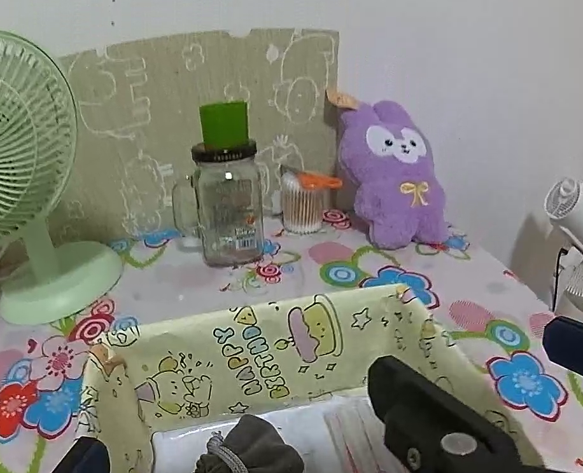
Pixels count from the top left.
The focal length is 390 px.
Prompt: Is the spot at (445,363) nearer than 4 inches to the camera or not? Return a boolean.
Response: False

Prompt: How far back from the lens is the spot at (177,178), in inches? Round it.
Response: Close to 21 inches.

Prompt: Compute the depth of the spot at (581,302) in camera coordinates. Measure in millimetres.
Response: It's about 611 millimetres away.

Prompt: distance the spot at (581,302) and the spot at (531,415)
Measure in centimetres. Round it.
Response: Around 52 centimetres.

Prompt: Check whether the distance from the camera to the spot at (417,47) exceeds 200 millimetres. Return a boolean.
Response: True

